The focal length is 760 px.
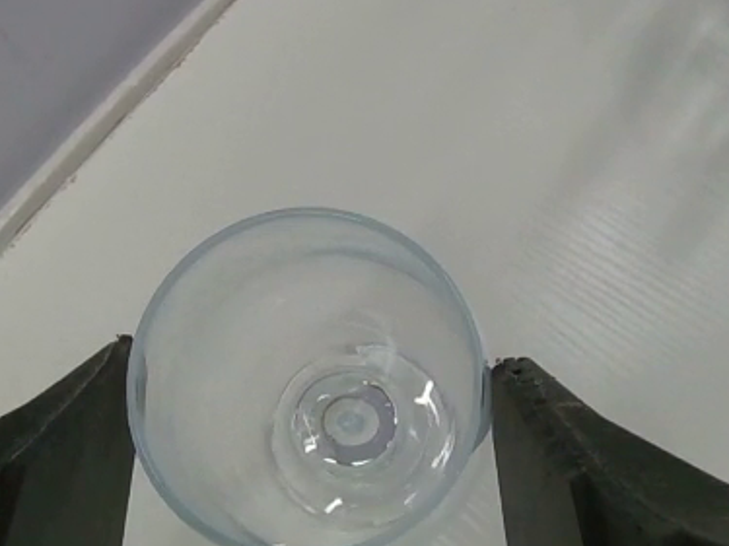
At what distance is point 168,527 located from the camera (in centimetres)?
32.1

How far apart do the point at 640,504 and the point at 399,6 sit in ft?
1.092

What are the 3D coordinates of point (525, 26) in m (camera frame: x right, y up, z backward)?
(0.077, 0.118, -0.365)

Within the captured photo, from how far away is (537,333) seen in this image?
0.326 m

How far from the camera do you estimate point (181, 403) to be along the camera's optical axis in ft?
0.468

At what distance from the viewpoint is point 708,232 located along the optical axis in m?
0.329

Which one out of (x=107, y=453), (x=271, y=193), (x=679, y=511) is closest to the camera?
(x=679, y=511)

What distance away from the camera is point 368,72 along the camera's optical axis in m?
0.367

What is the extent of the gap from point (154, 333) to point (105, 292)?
22.7 cm

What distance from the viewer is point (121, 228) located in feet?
1.180

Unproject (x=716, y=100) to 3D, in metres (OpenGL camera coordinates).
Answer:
(0.160, 0.079, -0.345)

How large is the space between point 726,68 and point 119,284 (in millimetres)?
297

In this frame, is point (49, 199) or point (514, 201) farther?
point (49, 199)

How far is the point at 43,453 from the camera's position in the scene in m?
0.104

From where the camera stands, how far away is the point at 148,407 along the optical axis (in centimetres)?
13.9

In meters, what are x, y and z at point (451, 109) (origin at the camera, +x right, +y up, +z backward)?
(0.041, 0.076, -0.357)

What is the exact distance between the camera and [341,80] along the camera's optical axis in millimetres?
367

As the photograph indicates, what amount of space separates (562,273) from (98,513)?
0.814 ft

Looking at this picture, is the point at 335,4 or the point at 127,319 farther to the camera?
the point at 335,4

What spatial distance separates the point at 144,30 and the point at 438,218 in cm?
17.3

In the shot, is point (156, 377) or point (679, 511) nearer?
point (679, 511)

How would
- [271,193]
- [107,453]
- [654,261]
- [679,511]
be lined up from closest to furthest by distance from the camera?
[679,511] < [107,453] < [654,261] < [271,193]

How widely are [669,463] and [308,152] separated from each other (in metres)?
0.284
